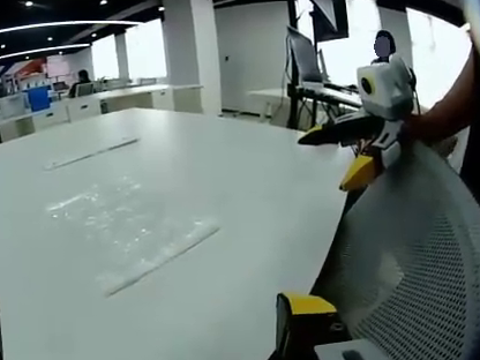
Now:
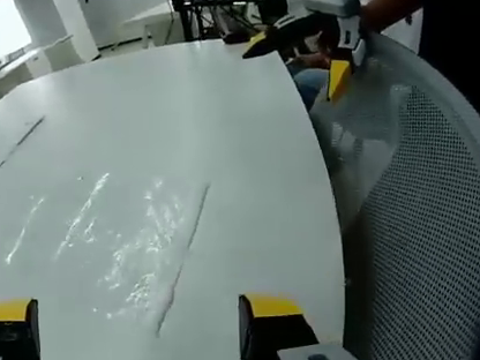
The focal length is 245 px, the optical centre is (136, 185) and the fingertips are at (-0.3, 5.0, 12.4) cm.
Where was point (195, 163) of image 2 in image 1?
[222, 211]
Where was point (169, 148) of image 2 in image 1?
[211, 194]
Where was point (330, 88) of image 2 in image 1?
[347, 177]
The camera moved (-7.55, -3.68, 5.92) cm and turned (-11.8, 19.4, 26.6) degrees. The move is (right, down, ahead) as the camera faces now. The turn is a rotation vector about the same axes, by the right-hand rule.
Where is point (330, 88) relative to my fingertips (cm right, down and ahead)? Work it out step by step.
Match in image 1: (347, 177)
Lens distortion: too large to triangulate
Depth ≈ 16.6 cm
Right of the camera ≈ 18.8 cm
Down from the camera ≈ -9.4 cm
Offset = (right, down, depth) - fingertips = (18.8, -9.4, 16.6) - (-0.3, 5.0, 12.4) = (19.1, -14.4, 4.2) cm
Between the fingers? no
